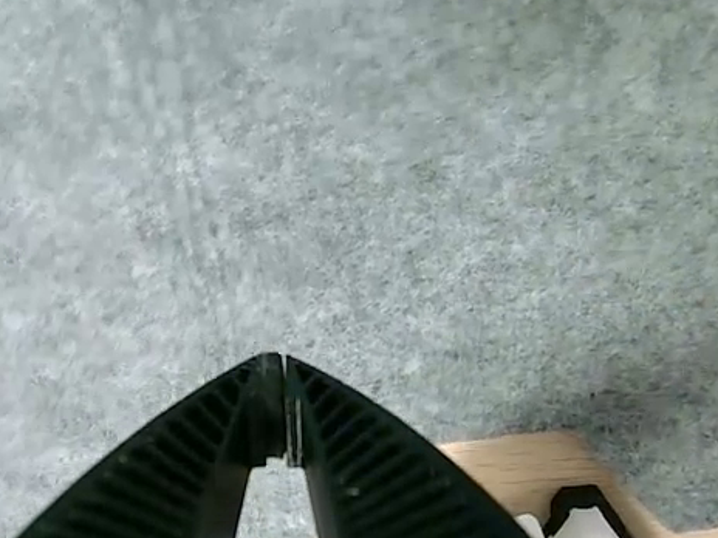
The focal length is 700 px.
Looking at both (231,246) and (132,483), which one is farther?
(231,246)

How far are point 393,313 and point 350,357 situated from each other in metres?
0.02

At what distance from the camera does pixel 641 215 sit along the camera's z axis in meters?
0.23

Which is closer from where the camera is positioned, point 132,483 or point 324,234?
point 132,483

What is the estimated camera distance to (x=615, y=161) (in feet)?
0.72

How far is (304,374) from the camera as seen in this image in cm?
12.9

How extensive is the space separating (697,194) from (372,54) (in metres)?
0.11

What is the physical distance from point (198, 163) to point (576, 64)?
0.379 ft

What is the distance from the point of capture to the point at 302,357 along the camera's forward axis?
241 millimetres

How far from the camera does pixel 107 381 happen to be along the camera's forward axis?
244mm

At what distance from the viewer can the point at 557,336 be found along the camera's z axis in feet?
0.79

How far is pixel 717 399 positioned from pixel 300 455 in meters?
0.19

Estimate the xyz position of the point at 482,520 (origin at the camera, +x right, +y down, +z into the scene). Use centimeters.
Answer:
(1.5, 3.1, 9.0)

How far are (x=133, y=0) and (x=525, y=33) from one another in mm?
112

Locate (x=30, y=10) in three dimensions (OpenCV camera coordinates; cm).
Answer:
(-9.4, -7.4, 19.6)

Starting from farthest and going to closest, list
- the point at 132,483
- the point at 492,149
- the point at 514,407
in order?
the point at 514,407 > the point at 492,149 > the point at 132,483

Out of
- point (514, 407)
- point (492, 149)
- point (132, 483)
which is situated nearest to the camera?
point (132, 483)

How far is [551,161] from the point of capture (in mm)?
219

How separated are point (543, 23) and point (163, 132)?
0.12 meters

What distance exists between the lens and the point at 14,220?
220mm

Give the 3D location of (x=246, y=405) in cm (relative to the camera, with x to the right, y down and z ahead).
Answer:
(-1.9, 2.3, 11.7)

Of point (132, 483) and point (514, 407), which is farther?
point (514, 407)

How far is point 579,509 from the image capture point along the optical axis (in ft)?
0.87
